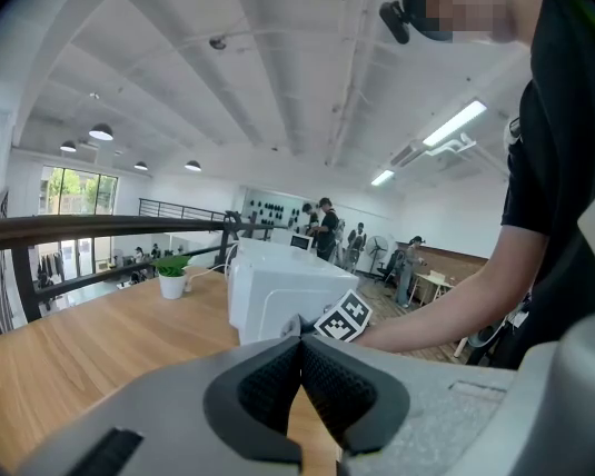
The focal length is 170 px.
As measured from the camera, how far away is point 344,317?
0.26 meters

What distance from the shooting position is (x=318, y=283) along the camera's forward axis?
40.8 centimetres

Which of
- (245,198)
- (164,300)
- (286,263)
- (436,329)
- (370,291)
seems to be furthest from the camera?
(245,198)

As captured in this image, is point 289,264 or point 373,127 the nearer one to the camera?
point 289,264

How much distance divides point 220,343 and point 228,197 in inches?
217.73

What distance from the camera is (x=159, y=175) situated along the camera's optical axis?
5196mm

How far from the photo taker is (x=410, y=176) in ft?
12.89

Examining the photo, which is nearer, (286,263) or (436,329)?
(436,329)

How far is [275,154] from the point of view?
5.18 meters

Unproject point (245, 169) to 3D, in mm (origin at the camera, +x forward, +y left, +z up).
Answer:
(5233, 1704, 2248)

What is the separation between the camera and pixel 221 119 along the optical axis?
390.1cm

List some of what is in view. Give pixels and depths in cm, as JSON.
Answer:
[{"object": "microwave", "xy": [281, 293], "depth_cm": 37.2}, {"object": "plant", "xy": [171, 277], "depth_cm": 53.4}]

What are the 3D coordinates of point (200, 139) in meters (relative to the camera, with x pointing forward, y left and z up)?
(4.803, 3.205, 3.310)

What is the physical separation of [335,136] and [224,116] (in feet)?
9.49

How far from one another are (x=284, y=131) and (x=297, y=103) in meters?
1.04

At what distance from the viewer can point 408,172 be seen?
3808 mm

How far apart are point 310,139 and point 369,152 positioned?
161.0 centimetres

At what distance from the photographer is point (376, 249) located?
15.933 feet
